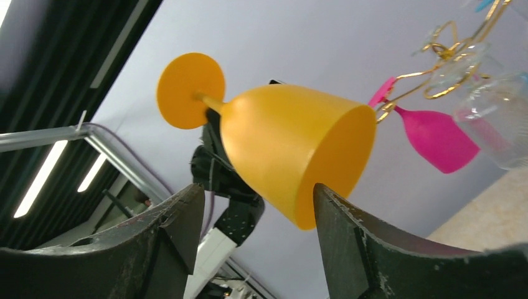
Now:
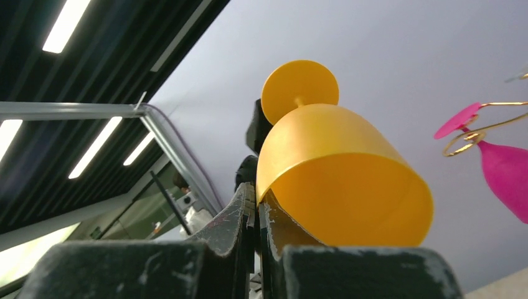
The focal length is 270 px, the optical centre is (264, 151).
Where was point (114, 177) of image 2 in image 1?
[69, 207]
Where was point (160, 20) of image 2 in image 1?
[91, 33]
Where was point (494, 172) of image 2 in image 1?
[415, 134]
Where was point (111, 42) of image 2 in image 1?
[38, 62]
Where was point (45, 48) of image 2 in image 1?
out of view
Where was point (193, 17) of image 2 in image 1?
[128, 26]
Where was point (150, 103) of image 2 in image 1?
[93, 122]
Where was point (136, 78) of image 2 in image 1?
[75, 98]
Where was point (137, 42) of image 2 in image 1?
[70, 59]
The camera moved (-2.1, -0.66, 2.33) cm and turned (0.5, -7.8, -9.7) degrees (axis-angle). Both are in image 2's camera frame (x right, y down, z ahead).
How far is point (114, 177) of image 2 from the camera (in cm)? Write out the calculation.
In image 1: (69, 207)
Lens distortion: small
With the camera's turn undone = (69, 207) rotated by (-0.5, 7.8, 9.7) degrees = (114, 177)
Parallax in x = 114 − 114 = 0 px, too small to triangulate
Depth by eye ≈ 365.8 cm
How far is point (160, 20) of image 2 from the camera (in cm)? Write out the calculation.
In image 1: (91, 33)
Lens distortion: small
With the camera's turn undone = (91, 33) rotated by (-0.5, 7.8, 9.7) degrees = (159, 21)
Parallax in x = 159 − 160 = -1 px, too small to triangulate
Depth by eye ≈ 216.5 cm
